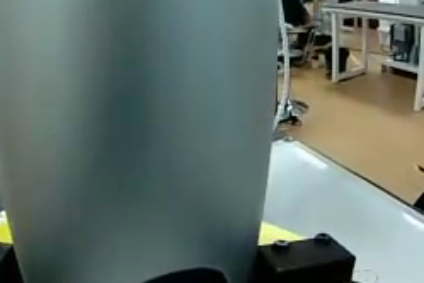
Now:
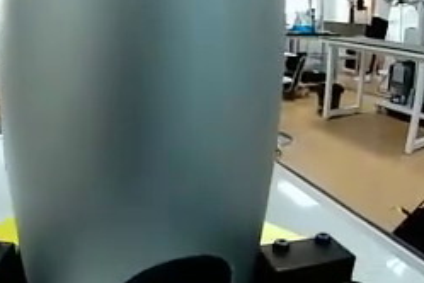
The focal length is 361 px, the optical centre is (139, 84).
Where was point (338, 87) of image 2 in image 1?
[343, 50]
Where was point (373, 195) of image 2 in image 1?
[386, 156]
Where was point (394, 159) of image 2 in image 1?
[403, 117]
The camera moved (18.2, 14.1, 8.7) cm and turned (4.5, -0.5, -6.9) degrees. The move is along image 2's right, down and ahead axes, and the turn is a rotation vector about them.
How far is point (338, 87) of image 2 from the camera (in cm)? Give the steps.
In image 1: (343, 50)
Lens distortion: too large to triangulate
Depth ≈ 313.6 cm
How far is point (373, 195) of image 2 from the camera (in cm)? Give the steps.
In image 1: (386, 156)
Lens distortion: too large to triangulate
Depth ≈ 162.5 cm
